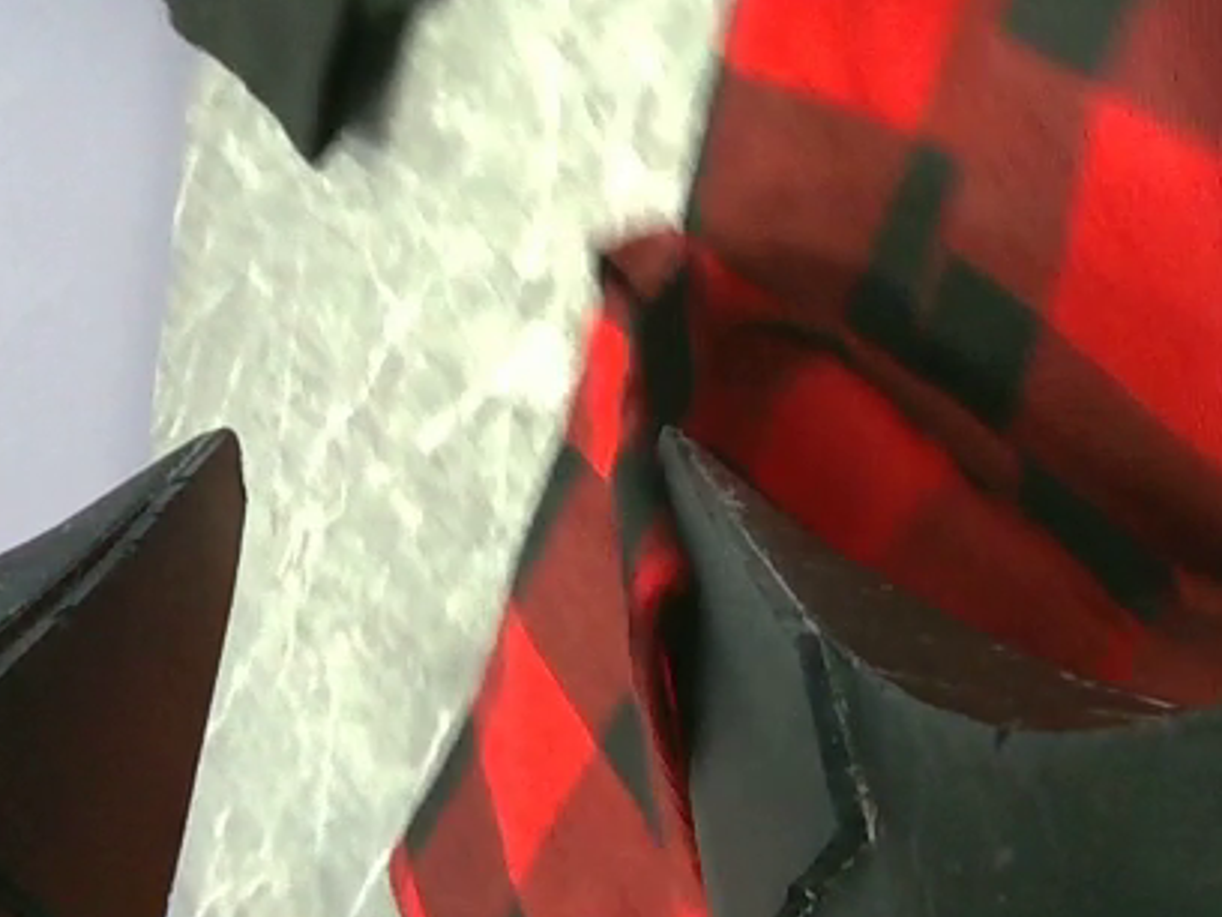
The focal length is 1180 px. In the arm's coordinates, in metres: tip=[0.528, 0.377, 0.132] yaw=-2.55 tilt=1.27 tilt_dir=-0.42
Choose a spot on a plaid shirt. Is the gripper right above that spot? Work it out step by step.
Plaid shirt: at (1037, 289)
Spot straight below the gripper: (876, 449)
Offset right in the image ≈ 0.026 m
Offset up in the image ≈ 0.024 m
Image right, in the arm's axes = (cos(yaw), sin(yaw)) = (cos(-2.55), sin(-2.55)) = (-0.830, -0.558)
Image up, in the arm's axes = (-sin(yaw), cos(yaw)) = (0.558, -0.830)
Move = offset right × image right + offset up × image up = 0.026 × (-0.830, -0.558) + 0.024 × (0.558, -0.830) = (-0.008, -0.034) m
Goal = tip + move = (0.528, 0.377) + (-0.008, -0.034) = (0.520, 0.343) m
Length of the move = √((-0.008)² + (-0.034)²) = 0.035 m
Lined up (within 0.02 m)? 0.035 ≥ 0.02, so no
